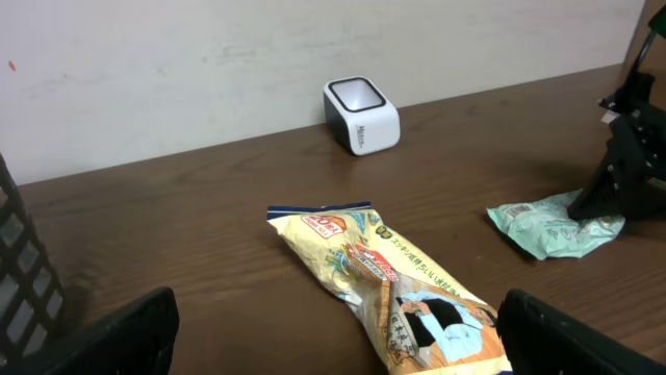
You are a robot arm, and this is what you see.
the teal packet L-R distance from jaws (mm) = right: 199
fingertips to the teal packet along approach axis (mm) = 211
